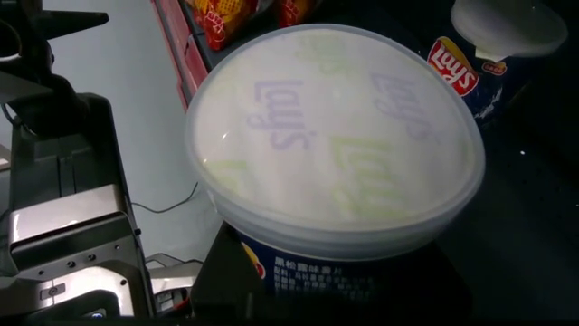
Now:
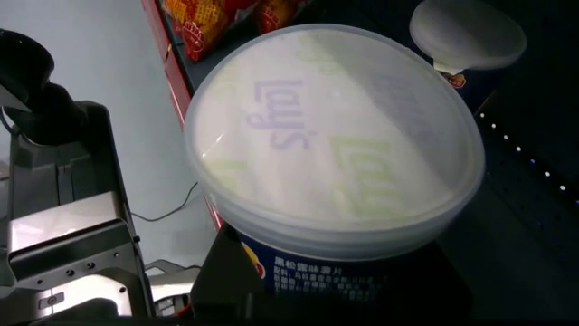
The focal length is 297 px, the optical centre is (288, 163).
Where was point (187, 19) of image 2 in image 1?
[210, 9]
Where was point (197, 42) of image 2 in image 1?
[219, 31]
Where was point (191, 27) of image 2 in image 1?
[213, 17]
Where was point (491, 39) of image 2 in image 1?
[532, 28]
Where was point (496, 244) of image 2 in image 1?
[514, 231]
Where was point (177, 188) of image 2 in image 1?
[183, 180]
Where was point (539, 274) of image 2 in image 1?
[556, 261]
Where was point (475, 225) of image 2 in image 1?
[493, 214]
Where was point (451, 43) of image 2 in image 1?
[493, 31]
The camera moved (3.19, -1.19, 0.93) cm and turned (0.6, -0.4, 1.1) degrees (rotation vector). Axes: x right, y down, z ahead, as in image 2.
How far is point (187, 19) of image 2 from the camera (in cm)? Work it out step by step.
Match in image 1: (210, 9)
Lens distortion: small
Corrected for the turn = (210, 9) rotated by (-0.6, 0.4, -1.1) degrees = (210, 15)
Shift in x = 210 − 187 = 23 px
Pixels from centre = 210 − 288 = -78 px
Depth = (focal length × move right − pixels from centre × move ahead) ÷ shift = (297 × 3.19 − (-78) × 0.93) ÷ 23 = (947.43 − (-72.54)) ÷ 23 = 1019.97 ÷ 23 = 44.3 cm
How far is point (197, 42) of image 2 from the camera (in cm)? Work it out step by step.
Match in image 1: (219, 31)
Lens distortion: small
Corrected for the turn = (219, 31) rotated by (-0.6, 0.4, -1.1) degrees = (219, 36)
Shift in x = 219 − 197 = 22 px
Pixels from centre = 219 − 288 = -69 px
Depth = (focal length × move right − pixels from centre × move ahead) ÷ shift = (297 × 3.19 − (-69) × 0.93) ÷ 22 = (947.43 − (-64.17)) ÷ 22 = 1011.6 ÷ 22 = 46.0 cm
